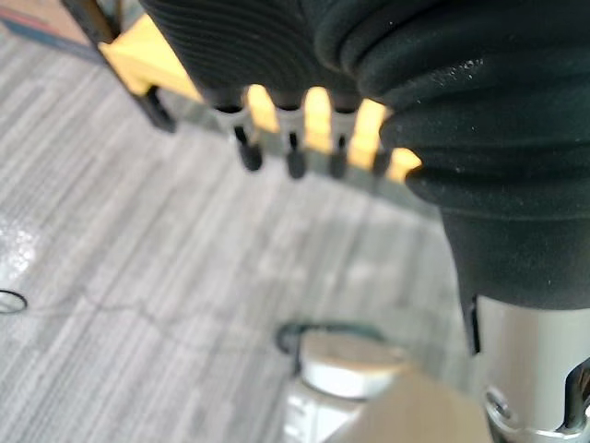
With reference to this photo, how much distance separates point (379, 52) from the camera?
5.9 cm

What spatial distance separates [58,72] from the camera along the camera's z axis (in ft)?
2.113

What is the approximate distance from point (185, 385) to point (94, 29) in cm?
54.7

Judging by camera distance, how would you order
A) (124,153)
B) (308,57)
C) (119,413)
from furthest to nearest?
1. (124,153)
2. (119,413)
3. (308,57)

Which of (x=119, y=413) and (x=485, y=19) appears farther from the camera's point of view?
(x=119, y=413)

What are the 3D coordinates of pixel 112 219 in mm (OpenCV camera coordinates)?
(-366, -19, 536)

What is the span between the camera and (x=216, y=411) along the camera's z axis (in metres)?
0.437

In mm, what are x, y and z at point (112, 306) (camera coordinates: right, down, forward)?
(-333, 135, 484)

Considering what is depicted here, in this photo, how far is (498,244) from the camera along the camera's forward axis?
0.064 m

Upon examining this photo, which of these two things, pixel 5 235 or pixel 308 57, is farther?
pixel 5 235

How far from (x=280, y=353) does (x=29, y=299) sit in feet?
1.484

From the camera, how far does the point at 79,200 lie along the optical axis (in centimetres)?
54.8

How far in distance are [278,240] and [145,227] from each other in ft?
0.842

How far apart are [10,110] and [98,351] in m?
0.584

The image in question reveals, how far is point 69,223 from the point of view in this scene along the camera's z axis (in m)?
0.532

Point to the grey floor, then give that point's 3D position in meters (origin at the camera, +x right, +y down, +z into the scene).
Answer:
(137, 259), at (-0.304, 0.056, 0.512)

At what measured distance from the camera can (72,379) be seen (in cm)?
44.6

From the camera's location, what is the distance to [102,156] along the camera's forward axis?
0.578 m
